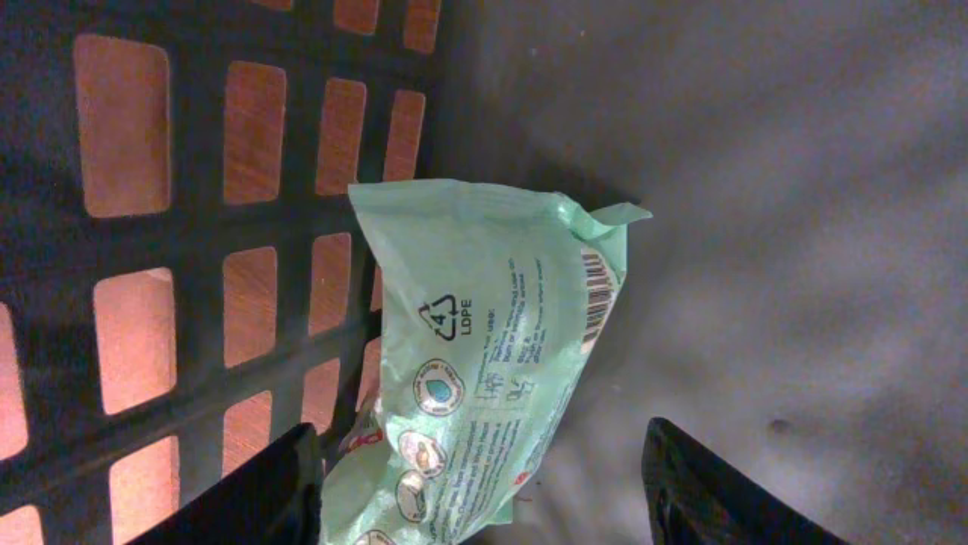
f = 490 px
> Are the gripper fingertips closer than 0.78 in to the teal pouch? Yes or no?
No.
